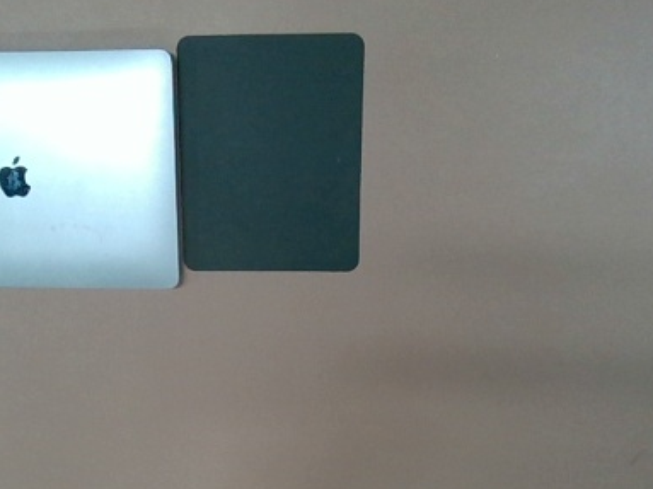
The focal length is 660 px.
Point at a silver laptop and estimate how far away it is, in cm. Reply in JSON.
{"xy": [17, 169], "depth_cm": 60.1}
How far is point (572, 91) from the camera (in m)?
0.570
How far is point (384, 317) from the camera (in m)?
0.627
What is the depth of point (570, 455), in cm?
65.1
